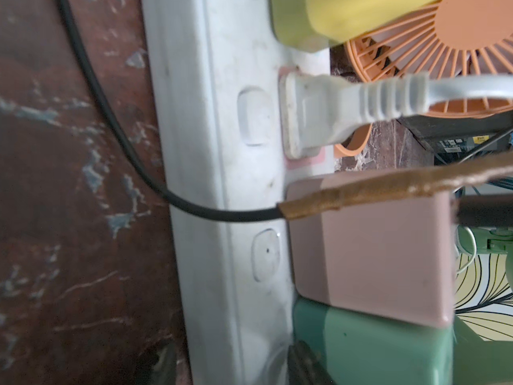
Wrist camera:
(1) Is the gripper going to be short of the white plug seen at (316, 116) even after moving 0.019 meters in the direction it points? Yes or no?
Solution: yes
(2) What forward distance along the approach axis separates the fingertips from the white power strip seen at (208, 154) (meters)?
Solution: Estimated 0.014 meters.
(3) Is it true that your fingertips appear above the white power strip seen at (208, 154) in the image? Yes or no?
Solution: No.
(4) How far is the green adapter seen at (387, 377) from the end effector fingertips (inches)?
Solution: I'd put it at 2.0 inches.
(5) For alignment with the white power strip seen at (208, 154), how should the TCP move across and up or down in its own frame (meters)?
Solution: Shift 0.007 meters to the left and 0.064 meters up.
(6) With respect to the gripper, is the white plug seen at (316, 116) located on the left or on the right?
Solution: Right for the white plug seen at (316, 116).
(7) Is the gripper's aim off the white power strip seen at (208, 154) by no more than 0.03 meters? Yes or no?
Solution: no
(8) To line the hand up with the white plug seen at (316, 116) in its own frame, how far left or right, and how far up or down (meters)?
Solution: The in-plane displacement from the gripper axis to the white plug seen at (316, 116) amounts to 0.029 meters to the right and 0.071 meters up.
